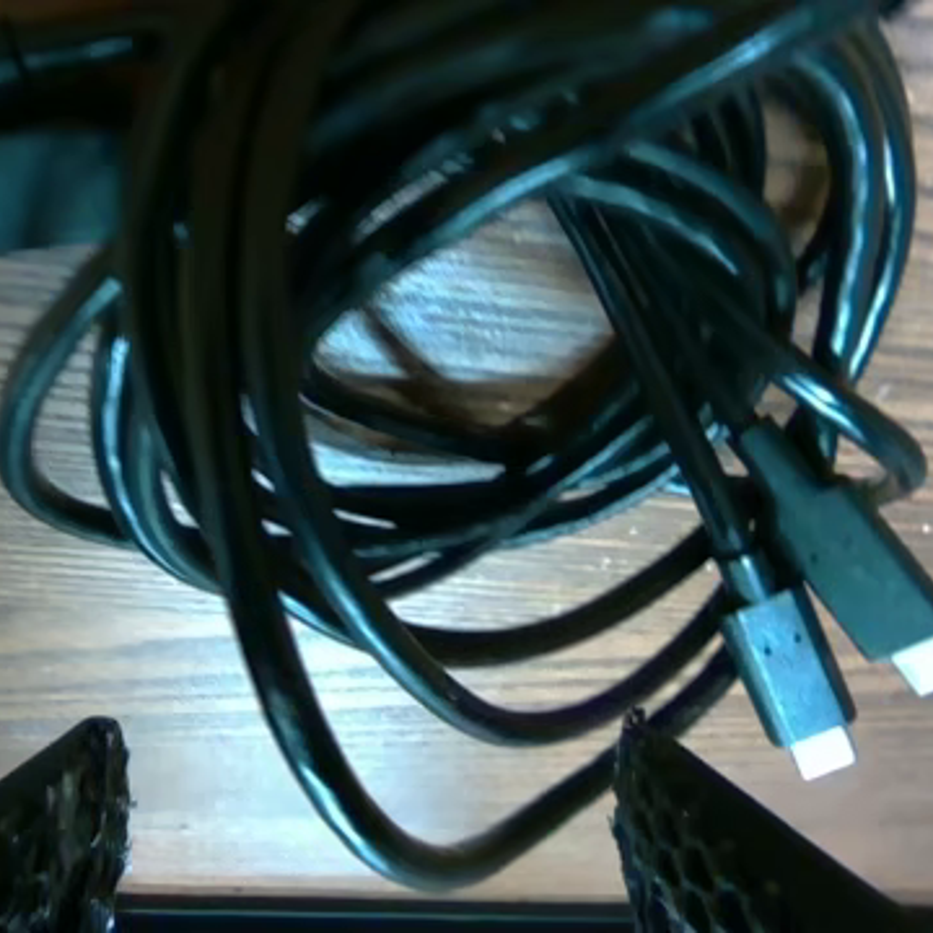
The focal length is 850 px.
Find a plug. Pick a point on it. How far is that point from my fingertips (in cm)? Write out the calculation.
Where the fingertips would meet: at (375, 766), depth ≈ 9.5 cm
Plug: at (866, 579), depth ≈ 10.5 cm
Forward = object depth - fingertip depth = 10.5 - 9.5 = 1.0 cm
Right of the fingertips ≈ 6.2 cm
Down from the fingertips ≈ -2.0 cm
Total distance = √(forward² + right² + down²) = √(1.0² + 6.2² + (-2.0)²) = 6.6 cm
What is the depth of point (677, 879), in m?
0.078
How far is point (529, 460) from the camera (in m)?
0.140
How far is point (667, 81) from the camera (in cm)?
6.8
